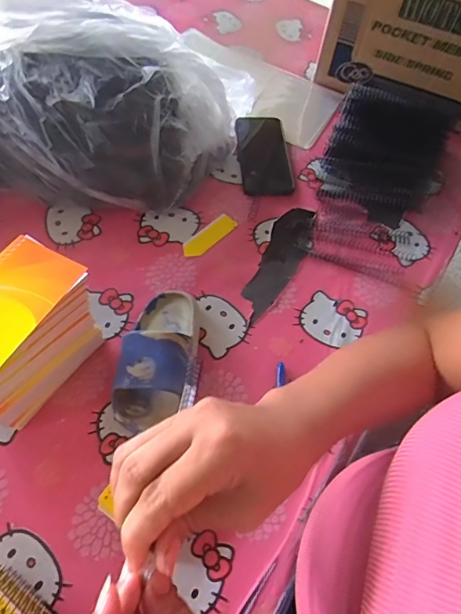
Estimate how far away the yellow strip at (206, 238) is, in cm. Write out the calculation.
Edge pixels: (184, 256), (231, 218)
True size ≈ 8.3 cm
Apparent size = sqrt((231 - 184)^2 + (256 - 218)^2) = 60 px
Focal length ≈ 440 px
Depth = focal length * true size / apparent size = 440 * 8.3 / 60 = 60.9 cm
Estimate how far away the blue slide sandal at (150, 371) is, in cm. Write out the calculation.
Edge pixels: (166, 291), (146, 429)
True size ≈ 15.2 cm
Apparent size = sqrt((166 - 146)^2 + (429 - 291)^2) = 139 px
Depth = focal length * true size / apparent size = 440 * 15.2 / 139 = 48.1 cm
